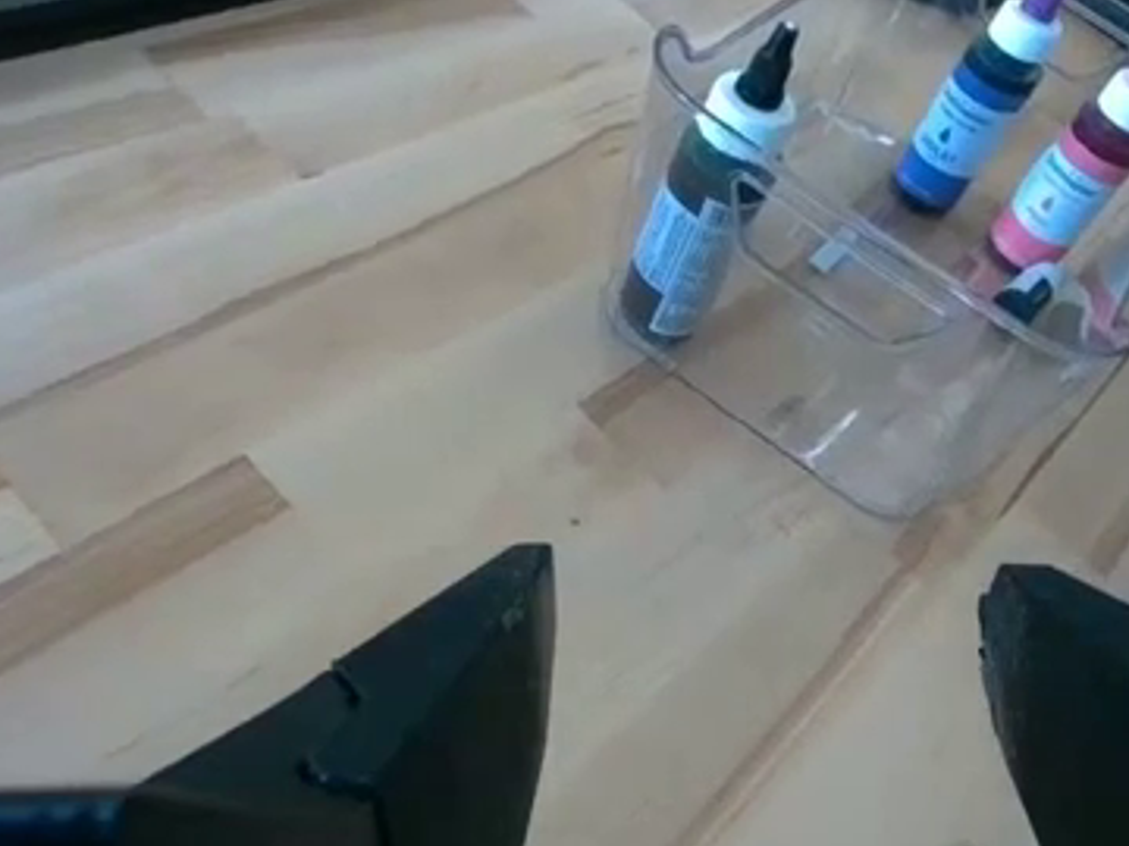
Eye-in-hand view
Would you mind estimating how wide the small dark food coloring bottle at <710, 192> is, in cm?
Approx. 3.0 centimetres
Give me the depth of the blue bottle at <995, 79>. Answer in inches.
Approx. 16.9 inches
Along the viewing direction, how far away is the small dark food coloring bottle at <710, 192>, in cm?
Approx. 31.7 centimetres
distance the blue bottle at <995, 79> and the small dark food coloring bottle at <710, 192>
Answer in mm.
Approx. 184 millimetres
